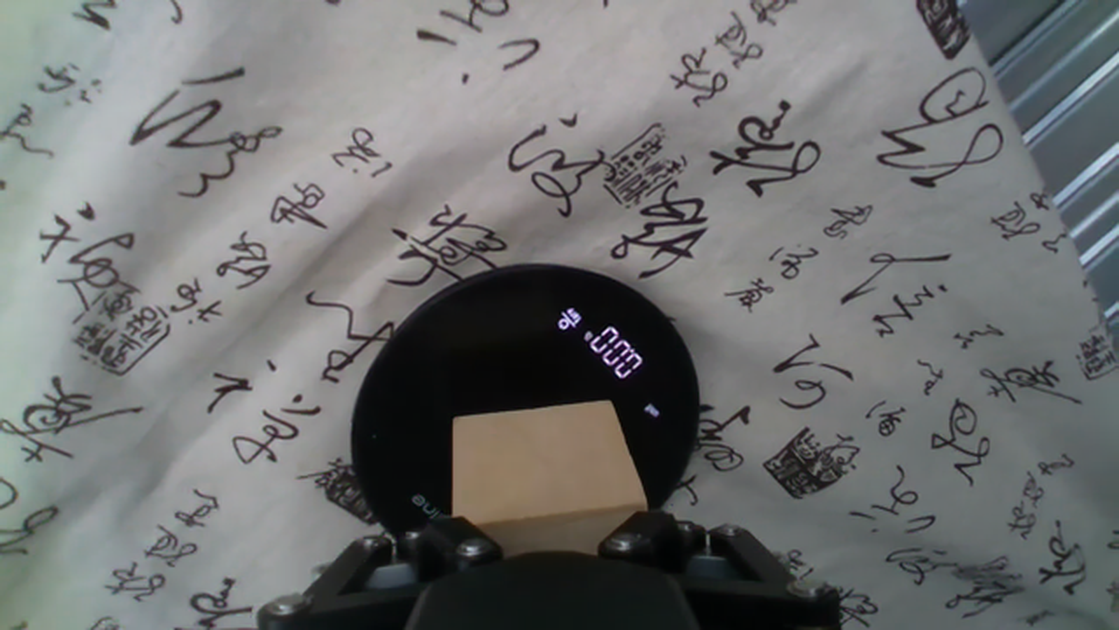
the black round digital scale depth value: 308 millimeters
